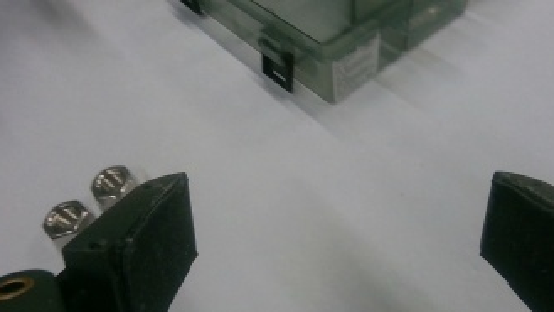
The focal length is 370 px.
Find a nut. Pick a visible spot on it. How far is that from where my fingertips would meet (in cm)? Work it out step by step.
Where the fingertips would meet: at (341, 223), depth ≈ 11.2 cm
Nut: at (113, 181), depth ≈ 18.8 cm
Ahead = object depth - fingertip depth = 18.8 - 11.2 = 7.6 cm
Right of the fingertips ≈ -11.1 cm
Down from the fingertips ≈ -1.7 cm
Straight-line distance = sqrt(ahead^2 + right^2 + down^2) = sqrt(7.6^2 + (-11.1)^2 + (-1.7)^2) = 13.6 cm
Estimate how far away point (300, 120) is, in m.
0.212
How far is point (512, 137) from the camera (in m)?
0.190
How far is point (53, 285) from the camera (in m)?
0.063
